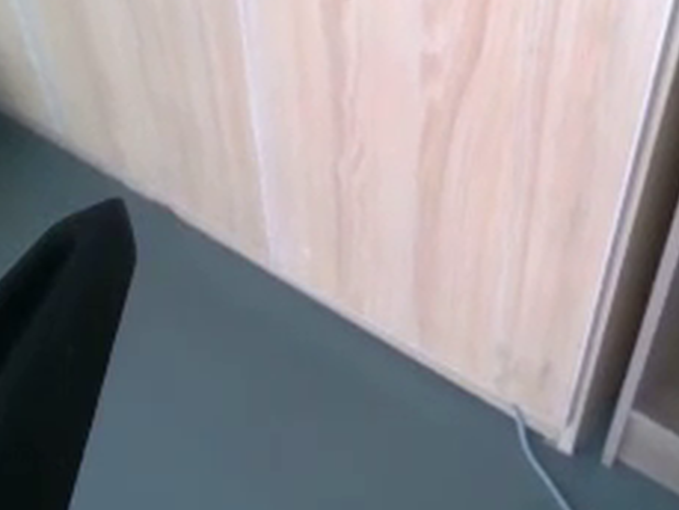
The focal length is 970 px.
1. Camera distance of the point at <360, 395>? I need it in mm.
1156 millimetres
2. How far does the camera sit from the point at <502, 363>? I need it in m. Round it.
1.04 metres
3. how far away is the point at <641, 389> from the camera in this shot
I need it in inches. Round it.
39 inches
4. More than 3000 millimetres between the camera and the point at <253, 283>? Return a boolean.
false
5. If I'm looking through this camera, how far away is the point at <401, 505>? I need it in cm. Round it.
107 centimetres
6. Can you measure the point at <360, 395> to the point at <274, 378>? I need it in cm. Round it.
11 centimetres
